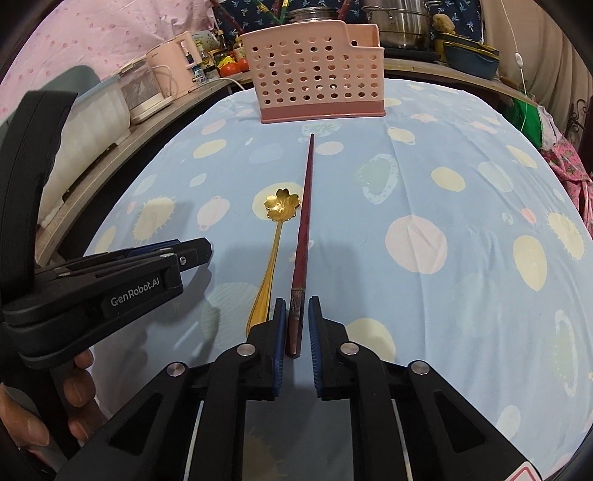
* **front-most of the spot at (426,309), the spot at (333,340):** the spot at (333,340)
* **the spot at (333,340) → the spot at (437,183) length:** 16.9cm
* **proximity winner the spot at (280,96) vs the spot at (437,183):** the spot at (437,183)
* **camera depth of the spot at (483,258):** 12.3cm
